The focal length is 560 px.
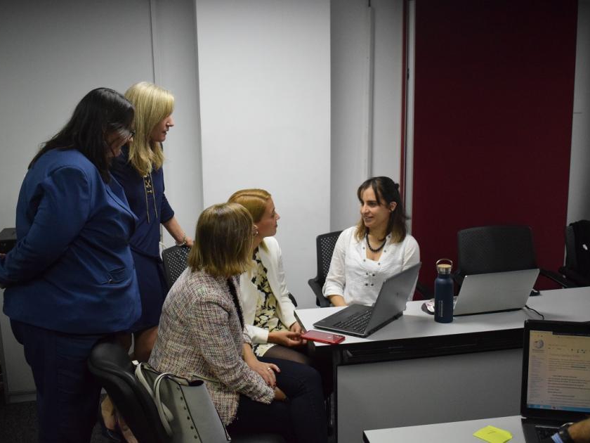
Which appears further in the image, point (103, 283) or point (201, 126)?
point (201, 126)

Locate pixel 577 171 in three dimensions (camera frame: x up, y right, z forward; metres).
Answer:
(0.38, 2.17, 4.37)

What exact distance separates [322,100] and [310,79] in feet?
0.50

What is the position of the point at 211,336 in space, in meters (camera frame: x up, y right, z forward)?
(-0.38, -0.28, 1.88)

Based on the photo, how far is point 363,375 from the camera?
2266mm

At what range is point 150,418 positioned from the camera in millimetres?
1567

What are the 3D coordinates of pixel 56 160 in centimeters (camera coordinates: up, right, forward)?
(18, -72, 170)

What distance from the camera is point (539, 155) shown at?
4051 mm

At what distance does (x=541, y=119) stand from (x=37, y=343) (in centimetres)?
356

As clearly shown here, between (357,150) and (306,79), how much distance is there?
68 centimetres

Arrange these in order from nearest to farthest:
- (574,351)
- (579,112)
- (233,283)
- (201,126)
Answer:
(574,351) → (233,283) → (201,126) → (579,112)

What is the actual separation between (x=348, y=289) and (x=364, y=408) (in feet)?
2.56

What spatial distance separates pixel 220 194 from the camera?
3475 millimetres

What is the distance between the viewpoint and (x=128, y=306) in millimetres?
1856

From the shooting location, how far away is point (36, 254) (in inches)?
65.7

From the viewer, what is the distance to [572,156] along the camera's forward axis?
4.34 m

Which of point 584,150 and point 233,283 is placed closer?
point 233,283

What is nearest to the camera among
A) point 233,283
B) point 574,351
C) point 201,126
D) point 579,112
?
point 574,351

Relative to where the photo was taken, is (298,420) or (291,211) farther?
(291,211)

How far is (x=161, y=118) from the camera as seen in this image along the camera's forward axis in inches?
96.5

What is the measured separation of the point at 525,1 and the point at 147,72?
2567 mm

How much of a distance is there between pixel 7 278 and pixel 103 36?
2.11 m

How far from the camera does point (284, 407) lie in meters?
2.10
